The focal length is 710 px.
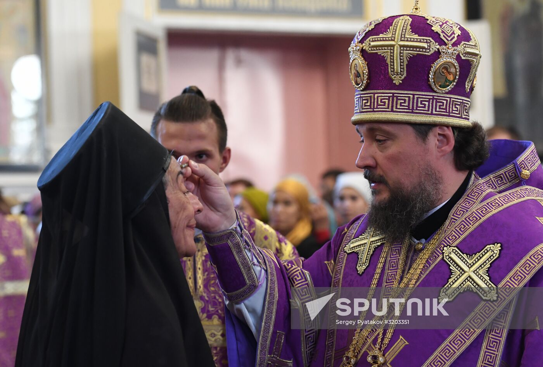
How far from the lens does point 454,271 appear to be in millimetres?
2332

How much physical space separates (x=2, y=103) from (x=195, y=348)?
7.04 meters

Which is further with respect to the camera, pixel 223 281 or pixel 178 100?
pixel 178 100

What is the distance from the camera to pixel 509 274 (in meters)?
2.23

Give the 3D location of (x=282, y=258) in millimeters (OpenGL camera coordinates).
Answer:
(46, -310, -2951)

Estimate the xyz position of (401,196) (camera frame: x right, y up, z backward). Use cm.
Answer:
(45, -5, -244)

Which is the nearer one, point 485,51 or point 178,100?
point 178,100

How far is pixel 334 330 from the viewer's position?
8.27 feet

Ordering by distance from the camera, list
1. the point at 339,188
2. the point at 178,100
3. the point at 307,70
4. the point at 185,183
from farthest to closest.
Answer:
1. the point at 307,70
2. the point at 339,188
3. the point at 178,100
4. the point at 185,183

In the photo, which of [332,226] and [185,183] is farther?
[332,226]

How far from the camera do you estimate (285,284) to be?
255cm

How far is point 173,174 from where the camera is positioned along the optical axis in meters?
2.07

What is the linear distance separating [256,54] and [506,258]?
27.2 ft

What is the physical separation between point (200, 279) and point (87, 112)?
236 inches

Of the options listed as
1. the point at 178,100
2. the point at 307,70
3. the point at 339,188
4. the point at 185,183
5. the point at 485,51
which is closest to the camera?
the point at 185,183

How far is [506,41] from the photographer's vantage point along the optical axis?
9453 mm

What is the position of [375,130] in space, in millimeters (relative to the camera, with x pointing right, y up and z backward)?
(360, 182, -2451)

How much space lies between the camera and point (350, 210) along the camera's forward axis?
6.09 metres

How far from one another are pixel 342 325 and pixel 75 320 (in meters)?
1.04

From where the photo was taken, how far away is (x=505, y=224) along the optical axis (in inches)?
91.0

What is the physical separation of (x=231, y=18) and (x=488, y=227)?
6.90 m

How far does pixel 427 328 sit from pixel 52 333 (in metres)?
1.18

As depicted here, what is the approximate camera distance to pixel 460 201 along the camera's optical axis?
8.04ft
